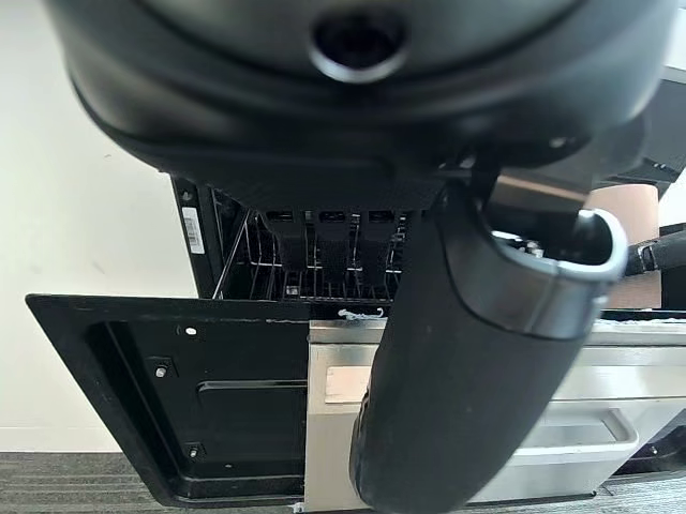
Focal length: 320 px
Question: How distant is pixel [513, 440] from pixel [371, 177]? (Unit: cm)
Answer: ~6 centimetres

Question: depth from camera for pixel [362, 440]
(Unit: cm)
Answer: Approximately 9 centimetres.

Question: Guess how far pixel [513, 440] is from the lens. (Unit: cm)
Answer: 7 centimetres from the camera.

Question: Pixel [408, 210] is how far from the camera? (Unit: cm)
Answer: It's 7 centimetres away.

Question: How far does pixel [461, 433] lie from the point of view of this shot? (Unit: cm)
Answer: 7 centimetres, roughly.

